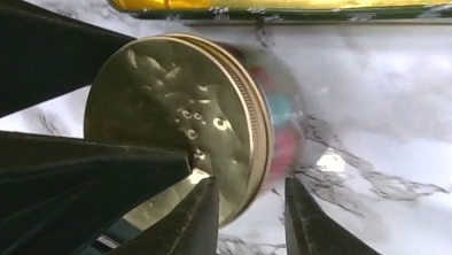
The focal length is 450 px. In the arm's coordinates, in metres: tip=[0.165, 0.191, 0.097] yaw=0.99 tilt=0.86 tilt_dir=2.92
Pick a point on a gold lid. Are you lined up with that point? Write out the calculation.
Gold lid: pixel (172, 89)
Going straight down, the gripper lands at: (283, 175)
Offset right in the picture ≈ -0.039 m
Offset up in the picture ≈ 0.034 m
Picture right, in the arm's axes = (cos(yaw), sin(yaw)) = (cos(0.99), sin(0.99)) = (0.549, 0.836)
Picture up, in the arm's axes = (-sin(yaw), cos(yaw)) = (-0.836, 0.549)
Move = offset right × picture right + offset up × picture up = -0.039 × (0.549, 0.836) + 0.034 × (-0.836, 0.549) = (-0.050, -0.014) m
Goal = tip + move = (0.165, 0.191) + (-0.050, -0.014) = (0.115, 0.177) m
Length of the move = √((-0.050)² + (-0.014)²) = 0.052 m
Lined up (within 0.02 m)? 0.052 ≥ 0.02, so no
